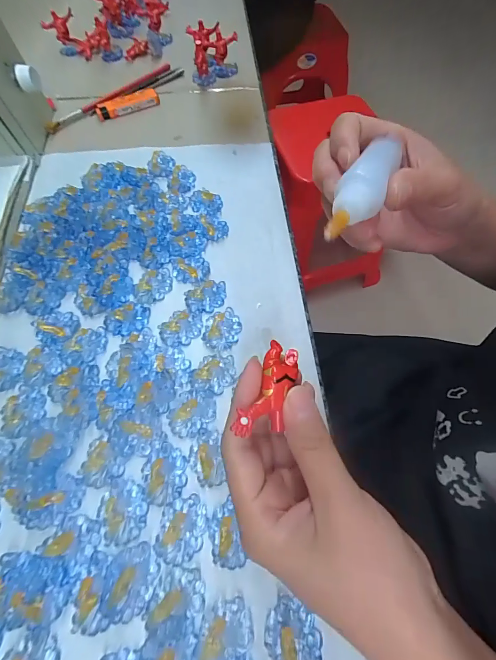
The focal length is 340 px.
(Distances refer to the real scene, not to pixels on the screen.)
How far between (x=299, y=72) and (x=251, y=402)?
1150 mm

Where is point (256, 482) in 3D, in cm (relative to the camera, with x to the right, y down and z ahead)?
(0.4, 6.5, 15.7)

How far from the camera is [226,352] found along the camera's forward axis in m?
0.287

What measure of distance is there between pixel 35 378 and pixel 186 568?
17.7 centimetres

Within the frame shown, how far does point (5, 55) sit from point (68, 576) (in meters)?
0.461

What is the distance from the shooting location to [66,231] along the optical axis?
1.060 feet

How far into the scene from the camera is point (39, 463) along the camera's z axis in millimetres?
246

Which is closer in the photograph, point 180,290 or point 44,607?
point 44,607

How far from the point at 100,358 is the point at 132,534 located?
0.420 feet

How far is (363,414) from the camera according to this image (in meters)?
0.346

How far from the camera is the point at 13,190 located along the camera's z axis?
0.342 metres

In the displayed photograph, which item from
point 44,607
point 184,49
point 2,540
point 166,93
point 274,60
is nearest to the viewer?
point 44,607

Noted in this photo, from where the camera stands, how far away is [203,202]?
1.141 ft

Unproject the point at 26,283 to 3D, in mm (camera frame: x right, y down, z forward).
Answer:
(-198, -45, 310)

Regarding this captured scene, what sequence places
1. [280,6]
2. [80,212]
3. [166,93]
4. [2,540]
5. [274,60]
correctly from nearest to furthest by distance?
[2,540] → [80,212] → [166,93] → [280,6] → [274,60]

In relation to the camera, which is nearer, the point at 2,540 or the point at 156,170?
the point at 2,540

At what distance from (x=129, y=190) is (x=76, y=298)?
0.426ft

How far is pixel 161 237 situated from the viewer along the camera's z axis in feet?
1.057

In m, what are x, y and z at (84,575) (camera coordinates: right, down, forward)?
(-0.100, 0.148, 0.233)

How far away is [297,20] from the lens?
2.889 feet

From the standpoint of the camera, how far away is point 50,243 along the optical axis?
12.62 inches

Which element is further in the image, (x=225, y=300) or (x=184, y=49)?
(x=184, y=49)

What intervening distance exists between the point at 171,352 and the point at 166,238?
0.374 feet
